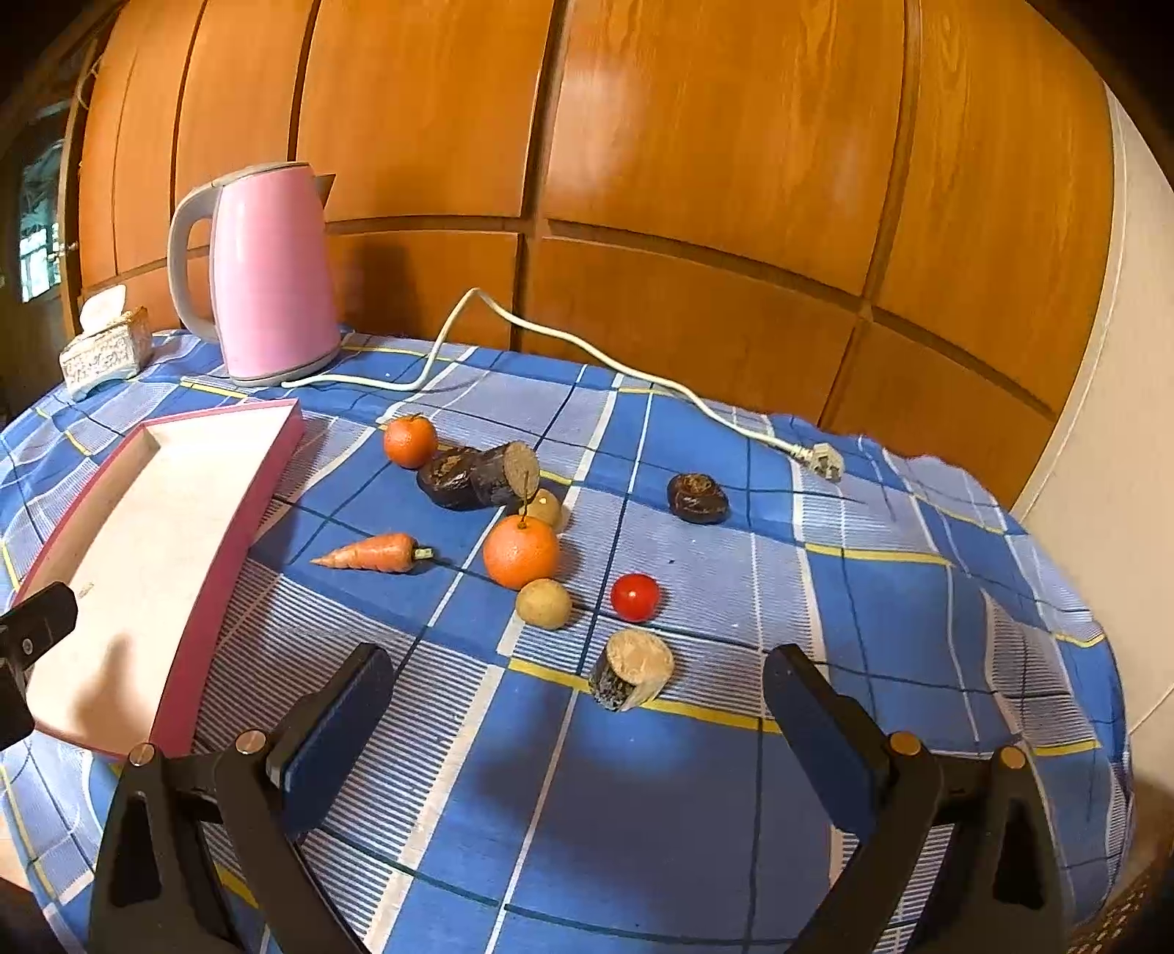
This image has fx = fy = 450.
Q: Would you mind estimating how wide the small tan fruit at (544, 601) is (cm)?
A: About 2.7cm
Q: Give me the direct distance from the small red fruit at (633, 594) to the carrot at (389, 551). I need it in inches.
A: About 5.0in
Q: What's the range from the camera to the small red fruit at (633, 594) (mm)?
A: About 222mm
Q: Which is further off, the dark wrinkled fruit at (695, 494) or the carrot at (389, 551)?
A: The dark wrinkled fruit
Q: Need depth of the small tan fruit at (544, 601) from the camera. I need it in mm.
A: About 209mm
